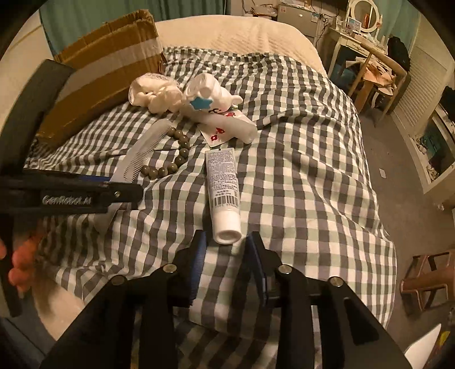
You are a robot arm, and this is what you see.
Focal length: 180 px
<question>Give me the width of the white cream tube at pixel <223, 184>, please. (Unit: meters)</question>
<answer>0.024 m</answer>
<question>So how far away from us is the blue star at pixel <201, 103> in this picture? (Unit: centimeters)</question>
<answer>19.0 cm</answer>
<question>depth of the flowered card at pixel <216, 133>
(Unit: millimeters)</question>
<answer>212 mm</answer>
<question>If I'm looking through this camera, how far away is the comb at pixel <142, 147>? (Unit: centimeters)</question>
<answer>19.5 cm</answer>
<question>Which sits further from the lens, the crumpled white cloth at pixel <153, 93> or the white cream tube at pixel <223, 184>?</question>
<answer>the crumpled white cloth</answer>
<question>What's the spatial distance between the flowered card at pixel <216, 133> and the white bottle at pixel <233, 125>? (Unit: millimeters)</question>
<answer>27 mm</answer>
